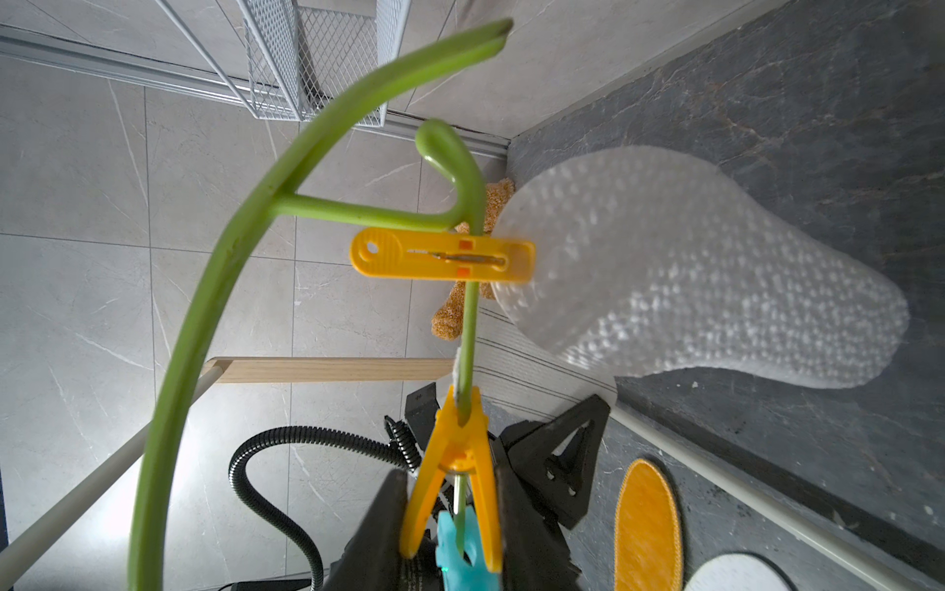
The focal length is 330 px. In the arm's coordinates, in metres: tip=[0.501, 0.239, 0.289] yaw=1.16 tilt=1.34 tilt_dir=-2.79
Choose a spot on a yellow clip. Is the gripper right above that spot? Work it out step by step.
Yellow clip: pixel (453, 449)
Going straight down, the gripper lands at: (457, 484)
Gap right in the picture ≈ -0.012 m
Gap up in the picture ≈ 0.007 m
Picture right, in the arm's axes = (cos(yaw), sin(yaw)) = (cos(1.16), sin(1.16)) = (0.399, 0.917)
Picture up, in the arm's axes = (-sin(yaw), cos(yaw)) = (-0.917, 0.399)
Move = gap right × picture right + gap up × picture up = -0.012 × (0.399, 0.917) + 0.007 × (-0.917, 0.399) = (-0.011, -0.008) m
Goal = tip + move = (0.501, 0.239) + (-0.011, -0.008) = (0.490, 0.231) m
Distance to move = √((-0.011)² + (-0.008)²) = 0.014 m
Lined up (within 0.02 m)? 0.014 < 0.02, so yes
